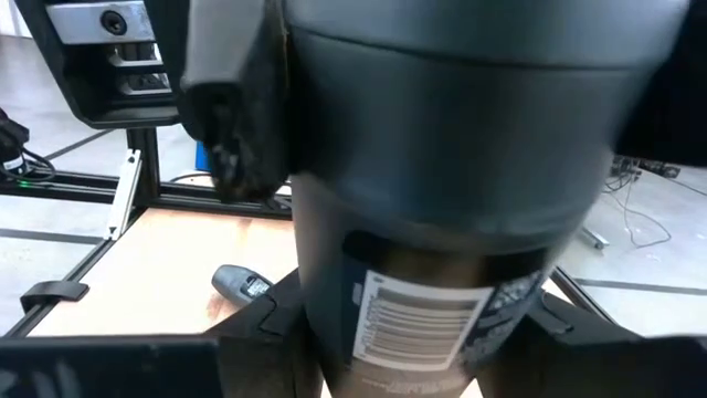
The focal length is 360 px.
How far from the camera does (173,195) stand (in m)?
0.67

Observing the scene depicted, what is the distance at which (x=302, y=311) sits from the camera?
6.8 cm

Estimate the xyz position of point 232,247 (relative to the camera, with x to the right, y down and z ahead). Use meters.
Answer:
(-0.199, 0.072, 0.579)

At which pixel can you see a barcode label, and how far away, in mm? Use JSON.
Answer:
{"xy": [414, 321], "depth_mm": 59}

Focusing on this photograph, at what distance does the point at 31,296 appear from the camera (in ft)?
1.36

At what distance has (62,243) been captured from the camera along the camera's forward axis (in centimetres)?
180.8

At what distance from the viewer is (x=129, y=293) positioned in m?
0.45

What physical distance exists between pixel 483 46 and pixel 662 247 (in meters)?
3.93

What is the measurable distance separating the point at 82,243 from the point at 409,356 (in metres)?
2.27

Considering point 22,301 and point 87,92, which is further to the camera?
point 22,301

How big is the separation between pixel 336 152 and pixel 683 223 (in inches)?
191.63

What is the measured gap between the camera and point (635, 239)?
119.83 inches

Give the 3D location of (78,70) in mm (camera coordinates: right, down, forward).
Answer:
(-72, -34, 93)

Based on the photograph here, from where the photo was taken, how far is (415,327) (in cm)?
6.0

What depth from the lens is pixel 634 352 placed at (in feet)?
0.14

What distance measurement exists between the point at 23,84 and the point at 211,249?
4.87m

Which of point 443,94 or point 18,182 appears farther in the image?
point 18,182

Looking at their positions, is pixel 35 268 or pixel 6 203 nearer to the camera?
pixel 35 268
